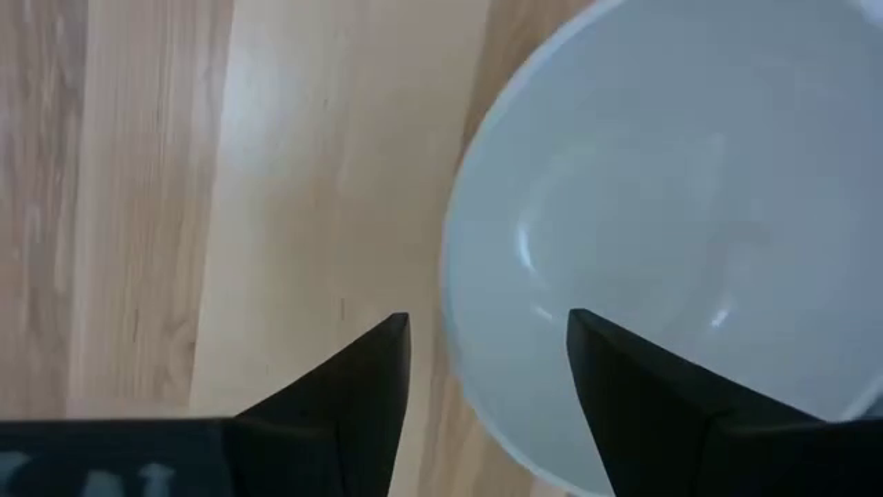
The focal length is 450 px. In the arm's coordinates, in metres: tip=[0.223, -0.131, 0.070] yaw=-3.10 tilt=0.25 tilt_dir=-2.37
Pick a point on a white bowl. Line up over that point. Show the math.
White bowl: at (667, 202)
Where the gripper would land: (435, 264)
Offset right in the image ≈ 0.092 m
Offset up in the image ≈ 0.026 m
Image right, in the arm's axes = (cos(yaw), sin(yaw)) = (cos(-3.10), sin(-3.10)) = (-0.999, -0.042)
Image up, in the arm's axes = (-sin(yaw), cos(yaw)) = (0.042, -0.999)
Move = offset right × image right + offset up × image up = 0.092 × (-0.999, -0.042) + 0.026 × (0.042, -0.999) = (-0.091, -0.030) m
New position = tip + move = (0.223, -0.131) + (-0.091, -0.030) = (0.132, -0.161) m
Distance to move = √((-0.091)² + (-0.030)²) = 0.096 m
Lined up before the move (within 0.02 m)? 0.096 ≥ 0.02, so no
